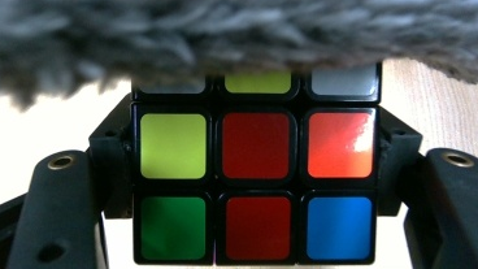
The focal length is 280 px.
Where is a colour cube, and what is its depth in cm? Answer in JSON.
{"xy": [257, 172], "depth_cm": 7.4}
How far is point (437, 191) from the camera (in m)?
0.06
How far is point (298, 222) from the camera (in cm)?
7.4
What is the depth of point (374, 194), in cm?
7.4
